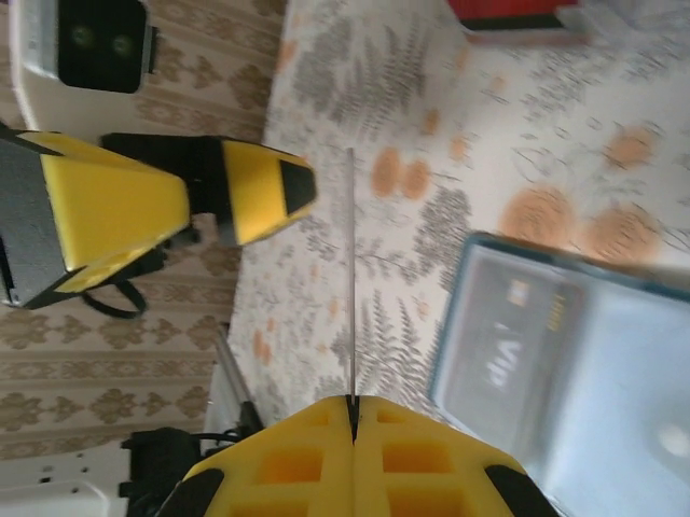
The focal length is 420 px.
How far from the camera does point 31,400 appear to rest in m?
0.65

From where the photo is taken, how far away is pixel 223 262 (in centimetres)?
72.4

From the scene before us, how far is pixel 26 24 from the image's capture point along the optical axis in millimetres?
165

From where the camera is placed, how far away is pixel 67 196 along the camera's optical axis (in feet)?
0.40

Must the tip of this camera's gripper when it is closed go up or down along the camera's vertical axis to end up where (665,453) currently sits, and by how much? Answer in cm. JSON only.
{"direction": "down", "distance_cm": 3.0}

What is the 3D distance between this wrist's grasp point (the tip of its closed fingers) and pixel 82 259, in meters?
0.10

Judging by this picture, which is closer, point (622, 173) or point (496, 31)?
point (622, 173)

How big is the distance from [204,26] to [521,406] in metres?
0.65

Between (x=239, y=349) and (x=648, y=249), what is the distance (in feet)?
1.86

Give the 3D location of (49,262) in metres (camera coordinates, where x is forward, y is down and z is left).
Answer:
(0.131, 0.001, 0.094)

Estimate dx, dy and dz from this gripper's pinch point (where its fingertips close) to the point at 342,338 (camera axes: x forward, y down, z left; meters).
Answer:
(0.271, 0.034, 0.006)

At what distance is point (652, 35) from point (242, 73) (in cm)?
59.9

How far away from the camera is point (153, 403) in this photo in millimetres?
740

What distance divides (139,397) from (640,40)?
0.81m

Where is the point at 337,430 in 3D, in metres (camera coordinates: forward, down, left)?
(0.074, 0.030, 0.002)

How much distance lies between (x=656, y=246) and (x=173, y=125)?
637 millimetres

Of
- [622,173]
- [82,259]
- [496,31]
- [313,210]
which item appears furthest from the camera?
[313,210]

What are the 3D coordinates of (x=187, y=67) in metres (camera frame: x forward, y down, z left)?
(0.617, -0.282, 0.238)

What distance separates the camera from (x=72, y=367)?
66.3 cm

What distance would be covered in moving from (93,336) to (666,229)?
742mm

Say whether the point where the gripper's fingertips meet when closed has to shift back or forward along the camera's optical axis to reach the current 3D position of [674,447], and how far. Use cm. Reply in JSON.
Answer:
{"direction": "forward", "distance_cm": 4.4}

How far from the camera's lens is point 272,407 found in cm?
49.4

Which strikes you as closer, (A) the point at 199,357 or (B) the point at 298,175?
(B) the point at 298,175

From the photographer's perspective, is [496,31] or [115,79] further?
[496,31]

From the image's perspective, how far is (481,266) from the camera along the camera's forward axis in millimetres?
219

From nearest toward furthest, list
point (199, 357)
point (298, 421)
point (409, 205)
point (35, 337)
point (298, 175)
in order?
point (298, 421) → point (298, 175) → point (409, 205) → point (35, 337) → point (199, 357)

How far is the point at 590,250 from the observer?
18.1cm
